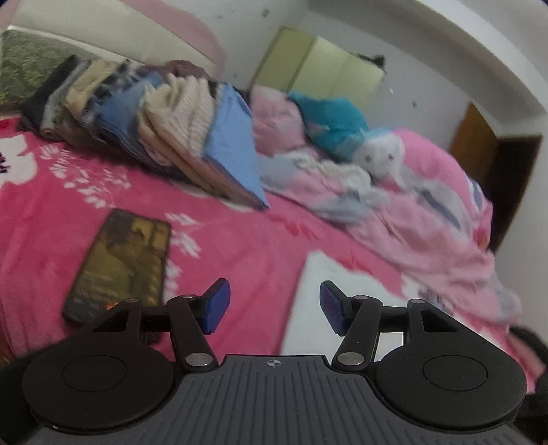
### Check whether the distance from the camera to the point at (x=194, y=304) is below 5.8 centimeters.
No

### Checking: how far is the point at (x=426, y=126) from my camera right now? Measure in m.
It's roughly 2.199 meters from the lens.

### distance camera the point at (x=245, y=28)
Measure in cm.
It's about 142.9 centimeters away.

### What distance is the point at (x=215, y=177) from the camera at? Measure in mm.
The depth is 442 millimeters.

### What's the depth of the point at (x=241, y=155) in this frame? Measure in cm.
Estimated at 50.2 centimeters.

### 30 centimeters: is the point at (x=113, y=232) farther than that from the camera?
No

